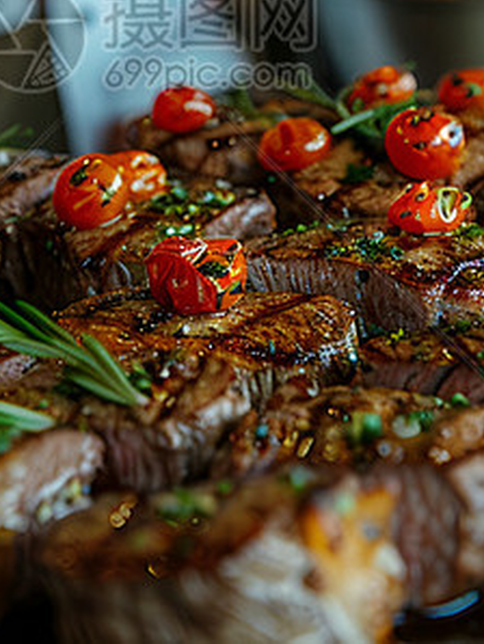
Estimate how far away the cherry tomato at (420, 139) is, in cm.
95.7
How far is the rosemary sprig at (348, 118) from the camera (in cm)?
100.3
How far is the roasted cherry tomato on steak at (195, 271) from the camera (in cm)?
84.7
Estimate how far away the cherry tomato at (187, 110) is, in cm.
101.5
